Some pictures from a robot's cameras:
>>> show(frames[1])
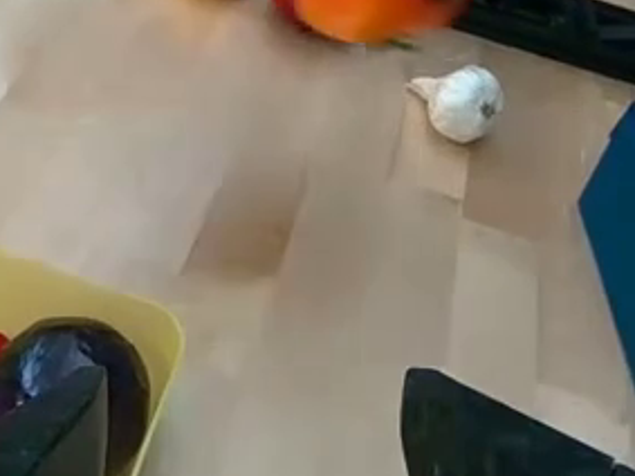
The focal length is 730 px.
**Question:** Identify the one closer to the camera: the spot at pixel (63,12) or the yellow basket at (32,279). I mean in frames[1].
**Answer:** yellow basket at (32,279)

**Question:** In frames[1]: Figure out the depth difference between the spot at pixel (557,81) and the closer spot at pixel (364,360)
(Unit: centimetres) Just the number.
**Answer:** 20.8

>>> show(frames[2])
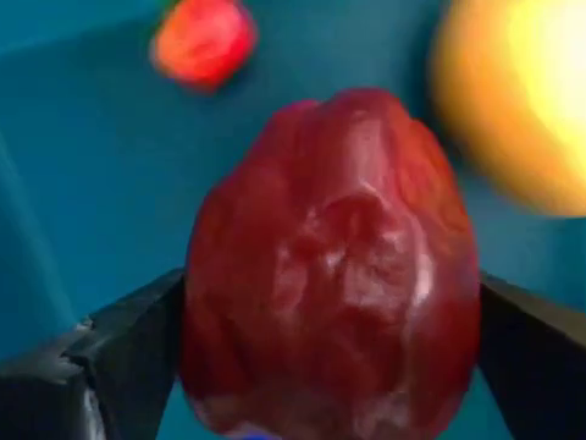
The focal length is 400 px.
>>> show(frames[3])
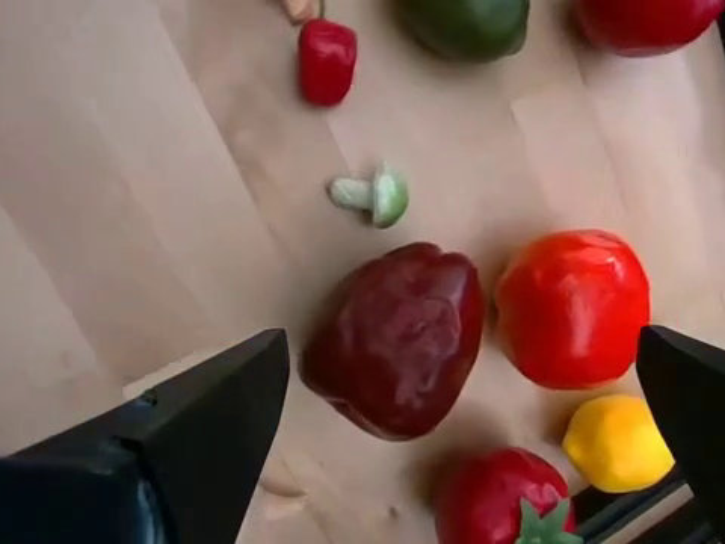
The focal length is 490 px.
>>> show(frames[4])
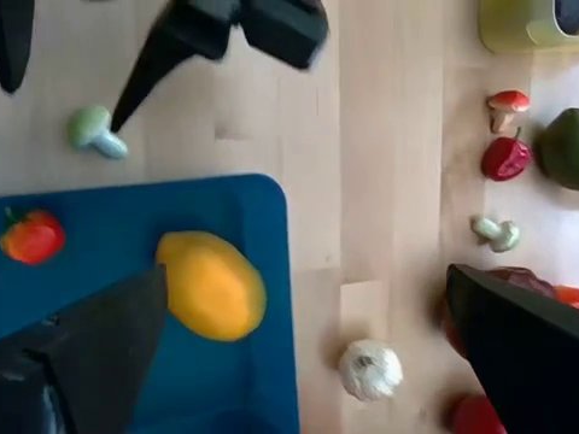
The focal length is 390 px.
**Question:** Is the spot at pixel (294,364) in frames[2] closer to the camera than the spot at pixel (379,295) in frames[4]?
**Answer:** Yes

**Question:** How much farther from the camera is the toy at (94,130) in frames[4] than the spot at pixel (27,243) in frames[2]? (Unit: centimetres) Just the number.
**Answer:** 3.8

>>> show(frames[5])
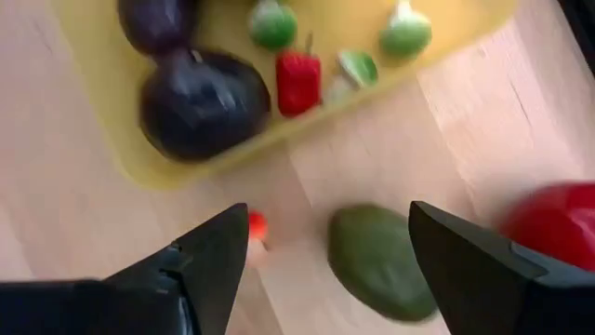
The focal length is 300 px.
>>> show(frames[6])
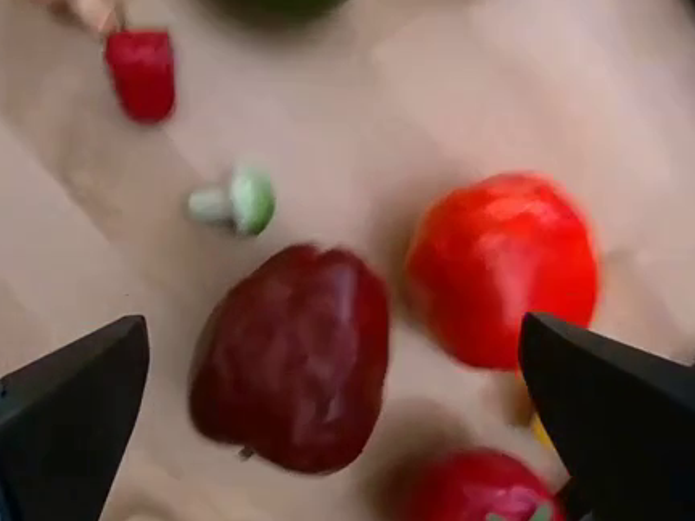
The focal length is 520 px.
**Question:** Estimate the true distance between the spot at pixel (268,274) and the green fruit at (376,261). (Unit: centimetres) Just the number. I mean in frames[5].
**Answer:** 7.8

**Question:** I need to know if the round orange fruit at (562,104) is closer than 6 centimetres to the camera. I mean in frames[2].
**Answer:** No

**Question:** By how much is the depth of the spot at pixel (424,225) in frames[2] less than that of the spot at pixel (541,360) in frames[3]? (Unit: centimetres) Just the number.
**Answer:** 14.7

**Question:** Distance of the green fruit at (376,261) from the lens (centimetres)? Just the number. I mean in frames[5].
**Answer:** 15.1

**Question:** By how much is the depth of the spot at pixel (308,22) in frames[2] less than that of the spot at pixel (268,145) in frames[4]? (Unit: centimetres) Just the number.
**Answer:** 13.4

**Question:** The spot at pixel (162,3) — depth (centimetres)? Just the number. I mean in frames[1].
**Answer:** 51.9

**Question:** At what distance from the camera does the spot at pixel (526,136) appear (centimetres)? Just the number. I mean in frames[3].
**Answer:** 26.3

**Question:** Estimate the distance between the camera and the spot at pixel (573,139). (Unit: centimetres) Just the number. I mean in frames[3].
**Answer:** 26.8

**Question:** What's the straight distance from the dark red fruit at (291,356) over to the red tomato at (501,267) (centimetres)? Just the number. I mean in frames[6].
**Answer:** 8.6

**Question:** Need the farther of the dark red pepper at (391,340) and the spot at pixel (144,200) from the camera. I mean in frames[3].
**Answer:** spot at pixel (144,200)

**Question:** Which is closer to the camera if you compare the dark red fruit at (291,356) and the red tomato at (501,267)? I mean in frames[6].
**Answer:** dark red fruit

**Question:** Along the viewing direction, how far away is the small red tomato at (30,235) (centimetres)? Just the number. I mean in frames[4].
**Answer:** 21.3

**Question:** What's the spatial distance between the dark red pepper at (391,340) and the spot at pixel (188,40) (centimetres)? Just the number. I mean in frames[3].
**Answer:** 16.3

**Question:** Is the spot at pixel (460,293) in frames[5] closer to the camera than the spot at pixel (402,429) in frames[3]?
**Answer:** Yes

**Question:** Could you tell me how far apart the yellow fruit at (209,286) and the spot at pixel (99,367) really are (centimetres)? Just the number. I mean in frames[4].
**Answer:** 15.2

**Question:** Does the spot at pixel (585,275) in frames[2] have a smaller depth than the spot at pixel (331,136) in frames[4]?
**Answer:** Yes

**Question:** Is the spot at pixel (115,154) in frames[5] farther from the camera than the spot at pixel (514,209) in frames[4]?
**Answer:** No

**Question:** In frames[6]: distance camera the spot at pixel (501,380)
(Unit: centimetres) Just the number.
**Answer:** 27.2

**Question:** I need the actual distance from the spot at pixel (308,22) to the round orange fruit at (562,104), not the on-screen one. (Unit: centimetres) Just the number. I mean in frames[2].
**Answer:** 9.0

